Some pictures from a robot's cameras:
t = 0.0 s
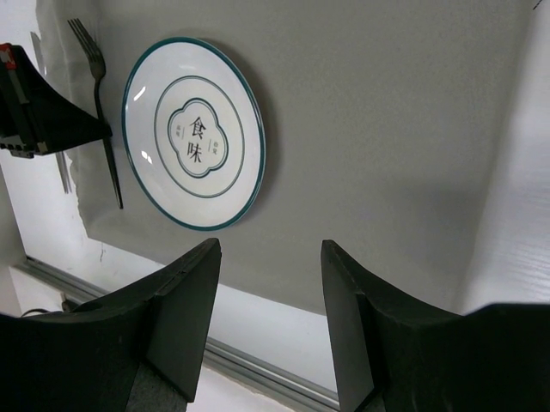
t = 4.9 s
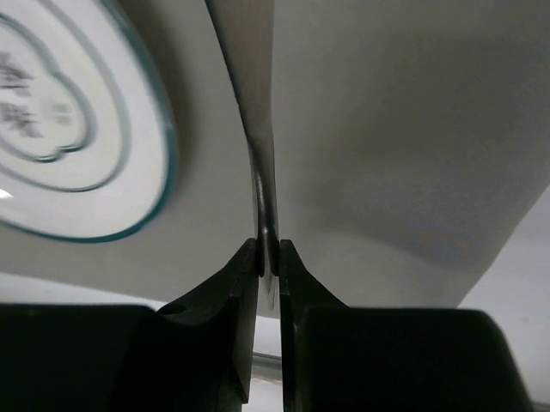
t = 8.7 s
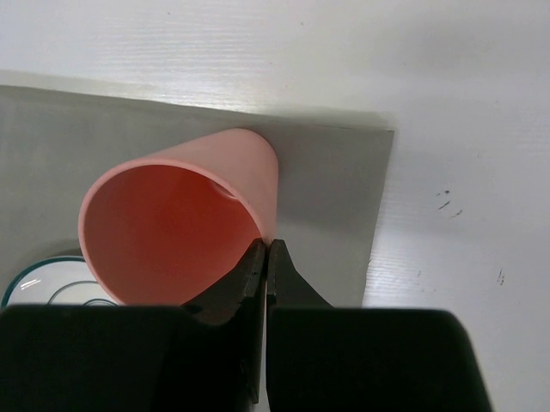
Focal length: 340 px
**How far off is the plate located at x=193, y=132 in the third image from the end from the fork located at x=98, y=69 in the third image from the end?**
~15.2 cm

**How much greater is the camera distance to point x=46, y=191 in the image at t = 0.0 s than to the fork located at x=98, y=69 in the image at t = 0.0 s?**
~16.2 cm

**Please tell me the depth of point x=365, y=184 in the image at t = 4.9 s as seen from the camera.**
~16.7 cm

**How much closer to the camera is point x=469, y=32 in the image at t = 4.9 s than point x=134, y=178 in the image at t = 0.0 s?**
28.3 cm

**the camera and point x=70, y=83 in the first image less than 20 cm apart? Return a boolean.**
false

